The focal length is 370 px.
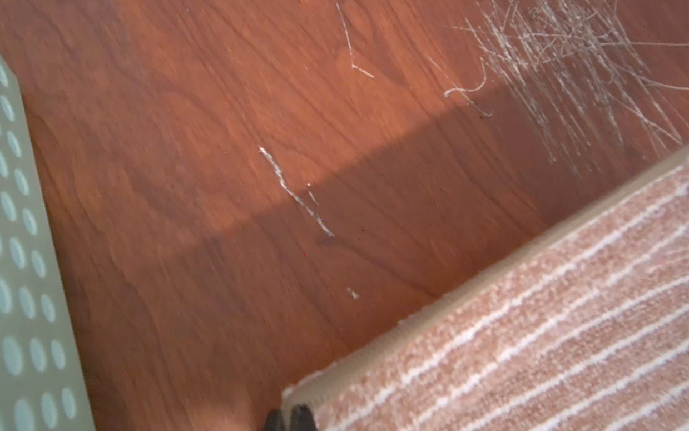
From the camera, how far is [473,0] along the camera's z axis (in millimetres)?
237

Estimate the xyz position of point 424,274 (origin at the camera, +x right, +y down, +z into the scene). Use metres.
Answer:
(0.036, 0.026, 0.182)

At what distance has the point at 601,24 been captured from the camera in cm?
26.0

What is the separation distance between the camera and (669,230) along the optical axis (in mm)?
197

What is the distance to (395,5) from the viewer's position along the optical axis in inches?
8.68

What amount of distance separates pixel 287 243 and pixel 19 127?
4.68 inches

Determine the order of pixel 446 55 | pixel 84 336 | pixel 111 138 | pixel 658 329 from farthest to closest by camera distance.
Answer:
1. pixel 446 55
2. pixel 658 329
3. pixel 111 138
4. pixel 84 336

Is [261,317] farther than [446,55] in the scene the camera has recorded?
No

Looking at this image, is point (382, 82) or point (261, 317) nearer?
point (261, 317)

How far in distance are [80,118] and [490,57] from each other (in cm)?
22.1

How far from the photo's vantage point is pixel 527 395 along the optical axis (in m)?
0.16

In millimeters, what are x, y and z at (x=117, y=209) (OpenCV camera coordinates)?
(-98, -2, 149)

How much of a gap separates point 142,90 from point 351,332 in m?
0.14

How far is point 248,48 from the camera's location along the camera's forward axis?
0.19m

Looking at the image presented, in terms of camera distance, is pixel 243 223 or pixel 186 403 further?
pixel 243 223

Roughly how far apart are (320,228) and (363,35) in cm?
10.8

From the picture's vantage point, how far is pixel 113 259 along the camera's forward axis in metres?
0.14

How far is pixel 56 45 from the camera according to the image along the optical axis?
159mm

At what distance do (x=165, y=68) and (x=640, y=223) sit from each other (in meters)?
0.23

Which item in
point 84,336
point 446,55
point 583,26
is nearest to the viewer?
point 84,336

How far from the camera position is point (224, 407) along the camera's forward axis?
14.3 centimetres

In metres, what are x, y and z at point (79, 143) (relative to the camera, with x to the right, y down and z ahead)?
(-0.118, -0.030, 0.151)

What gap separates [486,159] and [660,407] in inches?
4.64
